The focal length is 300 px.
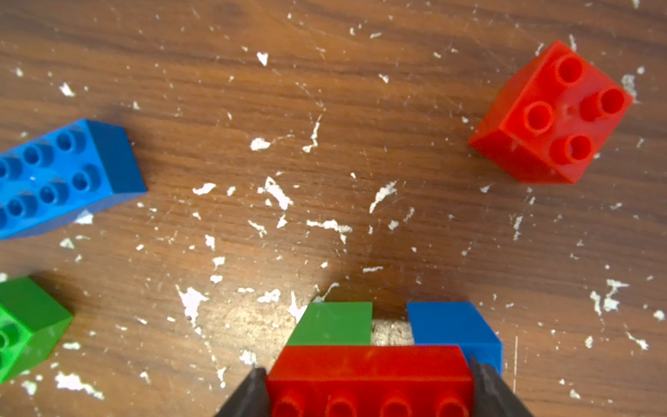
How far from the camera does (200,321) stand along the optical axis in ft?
0.51

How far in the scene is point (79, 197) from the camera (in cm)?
13.9

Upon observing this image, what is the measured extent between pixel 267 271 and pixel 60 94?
0.13 meters

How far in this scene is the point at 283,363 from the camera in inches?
3.65

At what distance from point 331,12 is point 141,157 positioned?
0.11 meters

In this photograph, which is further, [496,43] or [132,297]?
[132,297]

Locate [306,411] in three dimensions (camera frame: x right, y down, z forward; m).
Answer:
(-0.007, 0.054, 0.084)

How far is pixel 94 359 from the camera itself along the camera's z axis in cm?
16.6

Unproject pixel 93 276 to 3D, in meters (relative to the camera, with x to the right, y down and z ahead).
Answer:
(-0.122, 0.033, 0.163)

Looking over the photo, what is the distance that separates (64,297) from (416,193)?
18.7 centimetres

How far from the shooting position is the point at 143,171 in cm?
15.5

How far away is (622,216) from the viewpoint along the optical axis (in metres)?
0.12

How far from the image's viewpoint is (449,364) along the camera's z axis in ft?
0.28

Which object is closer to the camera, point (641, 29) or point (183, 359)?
point (641, 29)

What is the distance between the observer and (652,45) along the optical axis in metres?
0.12

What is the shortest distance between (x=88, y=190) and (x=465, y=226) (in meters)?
0.16

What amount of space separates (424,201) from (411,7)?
80 mm

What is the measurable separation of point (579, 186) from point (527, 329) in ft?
0.22

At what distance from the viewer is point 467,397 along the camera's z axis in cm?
7.9

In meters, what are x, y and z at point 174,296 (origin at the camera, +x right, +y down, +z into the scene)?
(-0.079, 0.042, 0.157)

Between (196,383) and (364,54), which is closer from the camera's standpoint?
(364,54)
